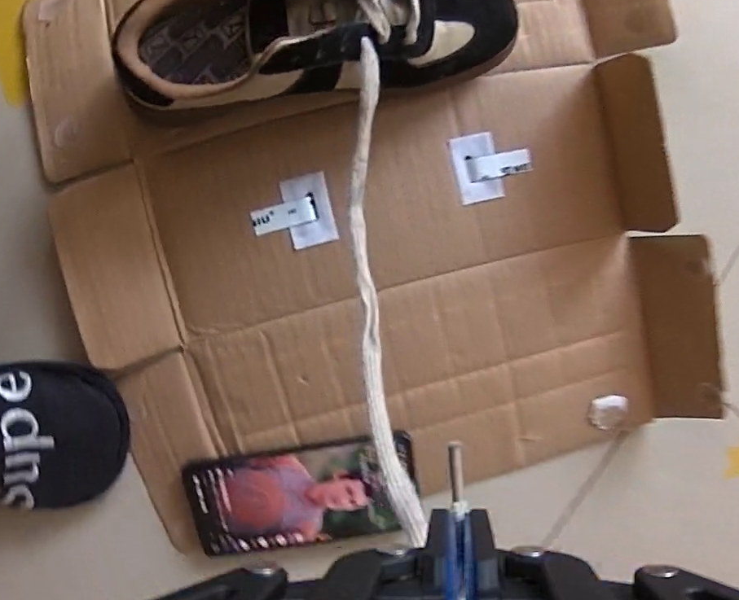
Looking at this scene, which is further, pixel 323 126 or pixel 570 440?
pixel 570 440

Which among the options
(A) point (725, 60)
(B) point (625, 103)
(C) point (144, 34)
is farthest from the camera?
(A) point (725, 60)

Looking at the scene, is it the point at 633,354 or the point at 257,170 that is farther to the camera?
the point at 633,354

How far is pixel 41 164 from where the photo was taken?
37.1 centimetres

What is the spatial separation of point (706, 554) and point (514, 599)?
0.517 metres

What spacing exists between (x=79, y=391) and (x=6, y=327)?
0.268ft

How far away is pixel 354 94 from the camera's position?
1.265 feet

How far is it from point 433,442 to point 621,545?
20.3 centimetres

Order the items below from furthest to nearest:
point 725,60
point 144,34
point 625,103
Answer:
point 725,60, point 625,103, point 144,34

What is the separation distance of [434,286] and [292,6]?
20.5 cm

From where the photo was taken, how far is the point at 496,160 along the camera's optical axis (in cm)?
39.9

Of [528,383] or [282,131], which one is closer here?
[282,131]

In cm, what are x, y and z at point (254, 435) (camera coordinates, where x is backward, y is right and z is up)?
(-41.0, -8.1, -9.2)

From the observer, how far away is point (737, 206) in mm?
427

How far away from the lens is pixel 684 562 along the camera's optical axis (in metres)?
0.470

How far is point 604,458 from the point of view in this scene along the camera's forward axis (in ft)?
1.457

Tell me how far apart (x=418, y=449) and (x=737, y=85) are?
0.393m

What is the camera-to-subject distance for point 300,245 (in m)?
0.395

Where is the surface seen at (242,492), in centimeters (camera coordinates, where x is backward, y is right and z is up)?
(-40.2, -9.1, -13.0)

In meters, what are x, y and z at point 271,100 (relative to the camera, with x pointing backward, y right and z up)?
(-0.381, -0.066, 0.131)

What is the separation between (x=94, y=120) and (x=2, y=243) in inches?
4.22

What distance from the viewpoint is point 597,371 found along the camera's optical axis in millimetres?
426

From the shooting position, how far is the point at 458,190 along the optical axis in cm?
40.0
